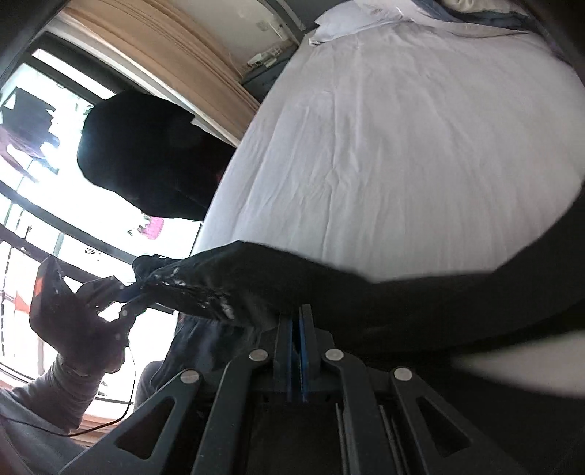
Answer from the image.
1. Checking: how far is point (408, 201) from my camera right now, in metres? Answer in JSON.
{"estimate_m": 0.237}
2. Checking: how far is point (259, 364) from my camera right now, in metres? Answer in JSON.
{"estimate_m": 0.072}
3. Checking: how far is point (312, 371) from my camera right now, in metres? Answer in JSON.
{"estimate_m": 0.070}
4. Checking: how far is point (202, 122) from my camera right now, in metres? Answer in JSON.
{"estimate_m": 1.272}
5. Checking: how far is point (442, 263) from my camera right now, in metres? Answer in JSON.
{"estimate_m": 0.191}
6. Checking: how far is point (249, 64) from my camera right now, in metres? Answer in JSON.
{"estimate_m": 1.291}
